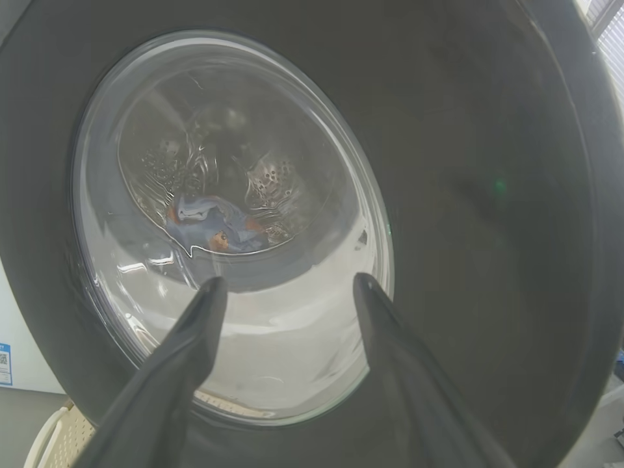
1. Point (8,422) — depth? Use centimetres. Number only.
43.5
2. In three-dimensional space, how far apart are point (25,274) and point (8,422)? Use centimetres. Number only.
32.6
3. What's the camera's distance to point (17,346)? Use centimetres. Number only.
41.3
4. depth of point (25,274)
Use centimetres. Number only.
29.8
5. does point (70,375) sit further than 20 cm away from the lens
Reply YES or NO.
YES.
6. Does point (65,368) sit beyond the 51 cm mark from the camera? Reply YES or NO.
NO.
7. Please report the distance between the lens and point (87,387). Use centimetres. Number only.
30.1
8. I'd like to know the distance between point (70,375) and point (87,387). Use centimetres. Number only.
2.3
